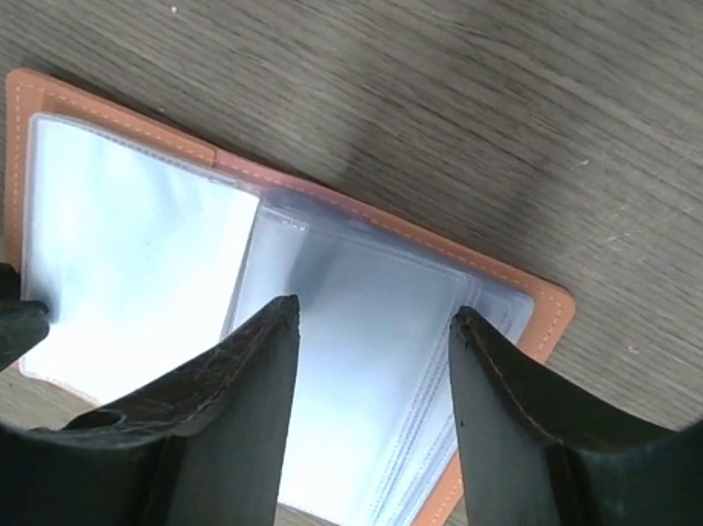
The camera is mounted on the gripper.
The camera sees pixel column 372, row 400 at a depth of 17.3 cm.
Judging by eye, pixel column 569, row 226 is 14.5 cm from the camera.
The estimated depth of pixel column 299, row 523 from the camera is 21.2 cm.
In camera coordinates, pixel column 609, row 455 has a depth of 4.5 cm.
